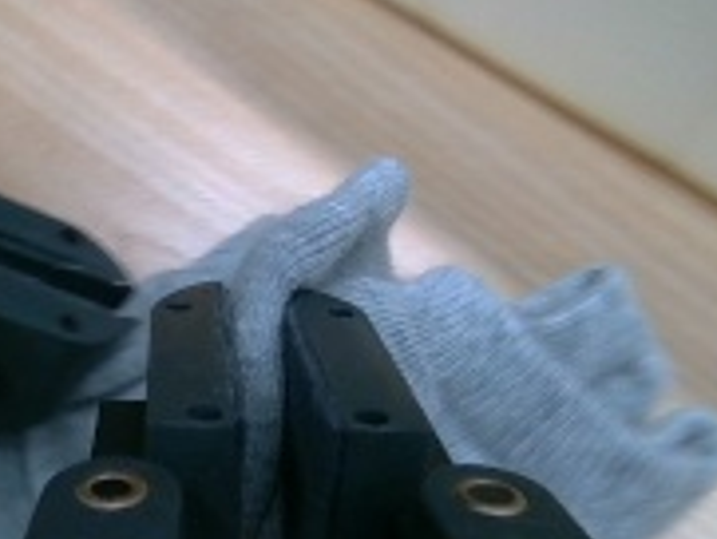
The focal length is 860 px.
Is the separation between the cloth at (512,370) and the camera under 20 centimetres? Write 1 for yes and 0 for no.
1
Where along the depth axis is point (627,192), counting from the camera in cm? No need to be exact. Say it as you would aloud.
Eighteen centimetres
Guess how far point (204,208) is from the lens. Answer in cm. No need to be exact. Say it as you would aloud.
Sixteen centimetres
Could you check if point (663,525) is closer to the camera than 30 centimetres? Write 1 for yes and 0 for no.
1
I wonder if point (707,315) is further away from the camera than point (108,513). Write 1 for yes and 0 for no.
1
